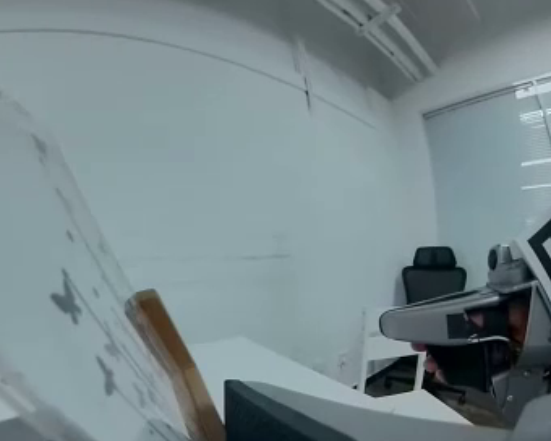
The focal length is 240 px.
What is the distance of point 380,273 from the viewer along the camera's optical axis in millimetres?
2007

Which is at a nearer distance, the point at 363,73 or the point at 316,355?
the point at 316,355

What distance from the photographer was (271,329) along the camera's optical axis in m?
1.226

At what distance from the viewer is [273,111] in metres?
1.465

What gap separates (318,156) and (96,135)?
1294 mm

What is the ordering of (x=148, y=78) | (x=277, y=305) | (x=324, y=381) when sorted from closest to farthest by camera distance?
(x=324, y=381) → (x=148, y=78) → (x=277, y=305)

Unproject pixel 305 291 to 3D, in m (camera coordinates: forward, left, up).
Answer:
(1.417, -0.184, -0.400)

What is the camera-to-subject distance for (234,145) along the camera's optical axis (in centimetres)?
123.8

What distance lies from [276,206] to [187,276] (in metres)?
0.617

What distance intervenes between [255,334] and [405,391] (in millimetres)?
1534

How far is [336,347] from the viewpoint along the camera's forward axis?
1568mm

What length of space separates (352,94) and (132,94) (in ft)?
6.057

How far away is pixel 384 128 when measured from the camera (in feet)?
8.053

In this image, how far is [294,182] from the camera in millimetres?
1471

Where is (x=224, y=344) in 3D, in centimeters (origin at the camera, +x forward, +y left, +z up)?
(78.6, 16.4, -44.0)

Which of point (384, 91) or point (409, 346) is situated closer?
point (409, 346)

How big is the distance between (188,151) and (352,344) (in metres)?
1.663

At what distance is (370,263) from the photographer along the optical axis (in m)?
1.916

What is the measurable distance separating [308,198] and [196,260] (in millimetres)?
803

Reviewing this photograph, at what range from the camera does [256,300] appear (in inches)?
46.74

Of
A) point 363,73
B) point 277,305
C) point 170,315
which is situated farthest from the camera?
point 363,73

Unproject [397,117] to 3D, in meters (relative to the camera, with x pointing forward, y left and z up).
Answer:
(2.666, -1.345, 1.111)

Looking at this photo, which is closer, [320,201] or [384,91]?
[320,201]
